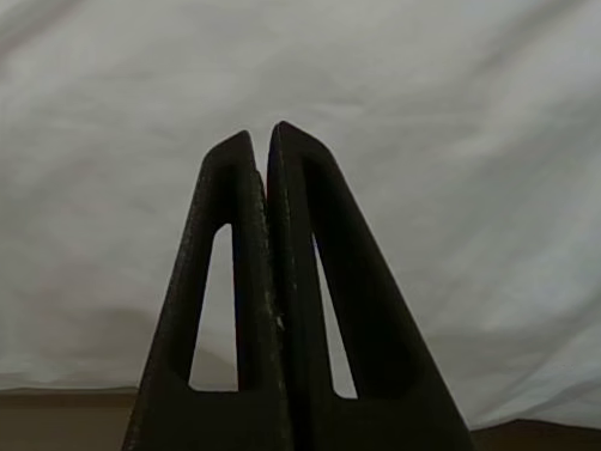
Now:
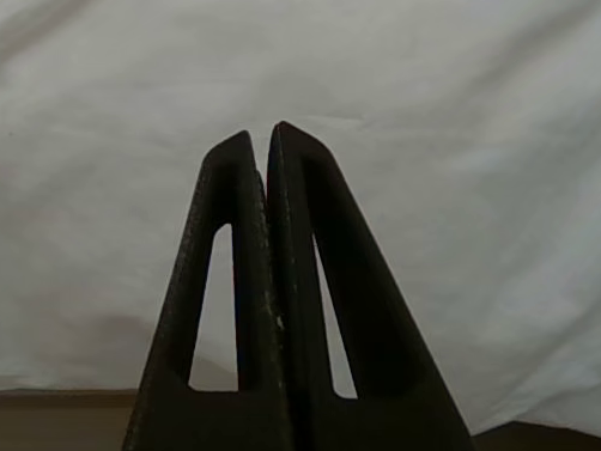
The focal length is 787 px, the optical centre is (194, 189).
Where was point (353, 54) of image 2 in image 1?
[354, 41]
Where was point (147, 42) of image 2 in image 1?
[147, 32]
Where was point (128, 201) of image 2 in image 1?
[130, 193]
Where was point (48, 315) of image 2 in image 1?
[51, 309]
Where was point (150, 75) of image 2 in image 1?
[150, 66]
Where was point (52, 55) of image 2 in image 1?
[51, 47]
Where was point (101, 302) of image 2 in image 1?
[104, 295]
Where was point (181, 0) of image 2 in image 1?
out of view
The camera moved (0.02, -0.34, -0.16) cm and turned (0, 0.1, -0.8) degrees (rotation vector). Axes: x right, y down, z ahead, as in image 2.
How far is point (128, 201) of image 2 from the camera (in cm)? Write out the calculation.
Match in image 1: (130, 193)
Lens distortion: small
Corrected for the turn = (130, 193) rotated by (0, -0.1, 0.8) degrees = (129, 192)
Parallax in y = 192 - 201 = -9 px, too small to triangulate
Estimated depth ≈ 29.8 cm
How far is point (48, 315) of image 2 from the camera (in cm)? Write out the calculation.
Match in image 1: (51, 309)
Lens distortion: small
Corrected for the turn = (51, 309) rotated by (0, -0.1, 0.8) degrees = (48, 307)
Parallax in y = 307 - 315 = -8 px, too small to triangulate
Estimated depth ≈ 34.6 cm
